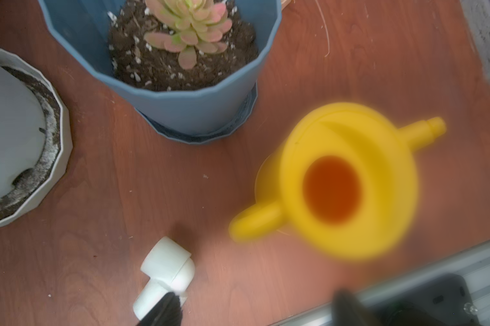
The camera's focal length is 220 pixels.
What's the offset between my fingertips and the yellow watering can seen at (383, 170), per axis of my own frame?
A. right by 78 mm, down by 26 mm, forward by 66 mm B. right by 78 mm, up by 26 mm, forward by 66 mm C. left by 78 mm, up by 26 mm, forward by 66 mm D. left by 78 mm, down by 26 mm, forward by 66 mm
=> B
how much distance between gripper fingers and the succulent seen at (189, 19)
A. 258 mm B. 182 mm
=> B
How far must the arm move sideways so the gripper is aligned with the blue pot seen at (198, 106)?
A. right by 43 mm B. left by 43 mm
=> B
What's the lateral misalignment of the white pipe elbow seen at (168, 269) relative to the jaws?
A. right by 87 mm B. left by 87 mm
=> B
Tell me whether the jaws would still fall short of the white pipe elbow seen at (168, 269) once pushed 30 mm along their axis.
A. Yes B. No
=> A
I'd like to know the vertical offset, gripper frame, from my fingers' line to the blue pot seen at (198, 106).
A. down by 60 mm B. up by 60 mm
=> B
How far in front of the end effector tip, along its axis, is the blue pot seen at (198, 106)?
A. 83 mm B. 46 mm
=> A
